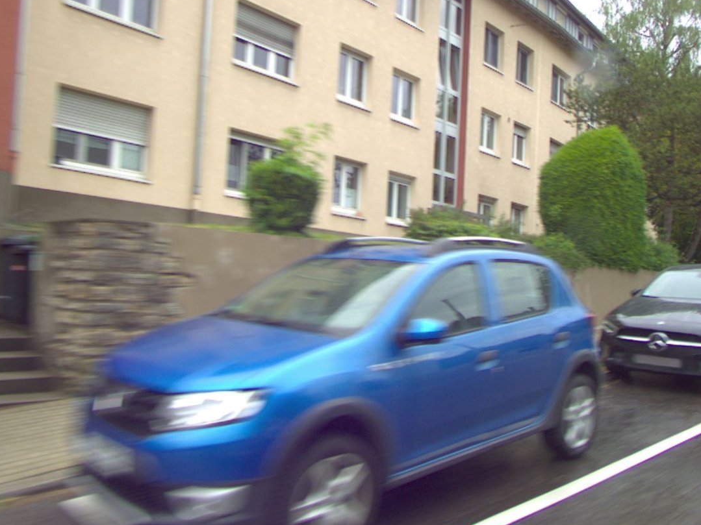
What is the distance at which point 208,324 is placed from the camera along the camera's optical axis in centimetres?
382

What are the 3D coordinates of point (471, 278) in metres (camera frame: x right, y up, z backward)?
(0.81, -0.10, -4.37)

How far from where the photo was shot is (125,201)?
1180 centimetres

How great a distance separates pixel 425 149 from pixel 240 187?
38.9 ft

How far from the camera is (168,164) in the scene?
1252cm

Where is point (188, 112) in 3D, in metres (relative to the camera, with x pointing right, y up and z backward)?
(-3.27, 2.91, -12.81)

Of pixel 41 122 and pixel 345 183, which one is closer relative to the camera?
pixel 41 122

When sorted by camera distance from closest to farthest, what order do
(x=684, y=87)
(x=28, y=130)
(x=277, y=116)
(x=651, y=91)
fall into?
(x=28, y=130) < (x=277, y=116) < (x=684, y=87) < (x=651, y=91)

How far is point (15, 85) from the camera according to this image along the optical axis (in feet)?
29.7

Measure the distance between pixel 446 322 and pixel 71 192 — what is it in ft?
28.7

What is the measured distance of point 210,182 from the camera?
1321cm

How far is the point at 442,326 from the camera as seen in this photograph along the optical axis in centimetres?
456

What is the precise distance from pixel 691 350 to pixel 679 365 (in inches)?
8.3

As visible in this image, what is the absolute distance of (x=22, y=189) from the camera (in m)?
10.5

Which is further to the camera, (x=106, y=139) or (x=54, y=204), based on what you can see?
(x=106, y=139)

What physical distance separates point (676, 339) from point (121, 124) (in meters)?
9.78

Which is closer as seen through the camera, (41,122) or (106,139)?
(41,122)

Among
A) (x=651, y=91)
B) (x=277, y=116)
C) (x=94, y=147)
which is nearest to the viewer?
(x=94, y=147)

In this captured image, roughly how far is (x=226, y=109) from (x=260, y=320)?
10.5 metres

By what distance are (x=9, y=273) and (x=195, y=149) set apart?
5777 millimetres

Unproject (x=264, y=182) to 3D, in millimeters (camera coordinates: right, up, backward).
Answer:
(-1014, 901, -7491)

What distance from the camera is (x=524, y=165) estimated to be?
23029 mm

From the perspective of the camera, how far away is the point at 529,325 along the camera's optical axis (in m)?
4.41
